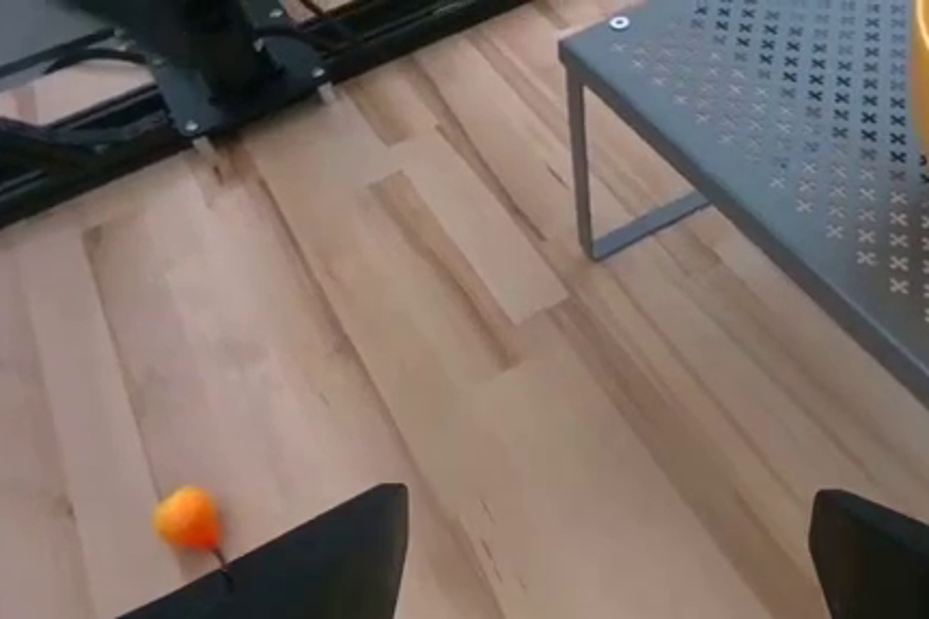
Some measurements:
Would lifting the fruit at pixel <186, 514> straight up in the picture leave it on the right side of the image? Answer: no
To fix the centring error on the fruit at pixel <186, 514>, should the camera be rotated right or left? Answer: left
